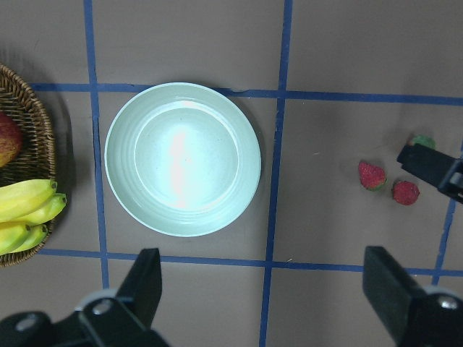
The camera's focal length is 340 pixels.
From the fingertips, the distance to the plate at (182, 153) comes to 295 millimetres.
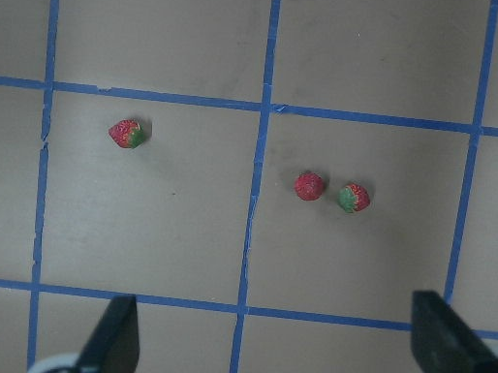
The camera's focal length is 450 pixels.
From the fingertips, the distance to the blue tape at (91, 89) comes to 398 millimetres.
